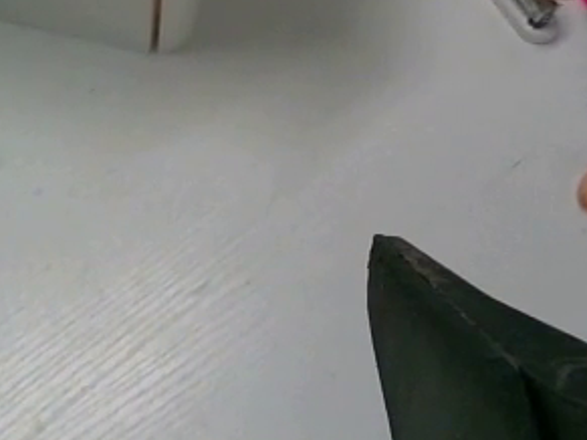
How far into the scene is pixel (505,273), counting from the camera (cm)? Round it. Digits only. 45
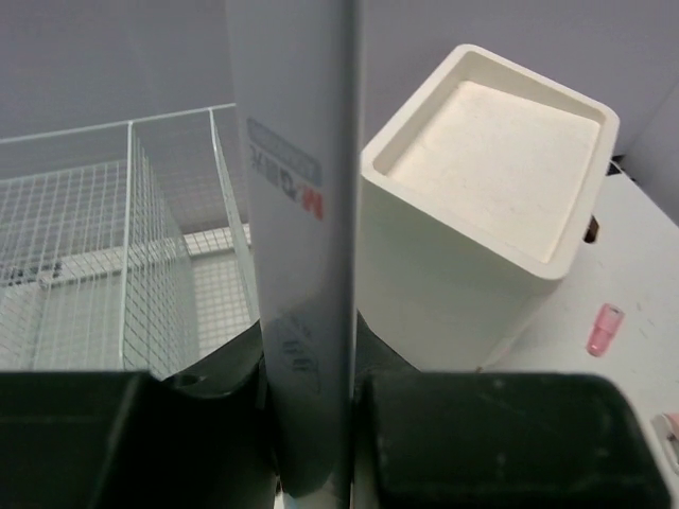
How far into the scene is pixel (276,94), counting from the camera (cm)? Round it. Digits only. 5
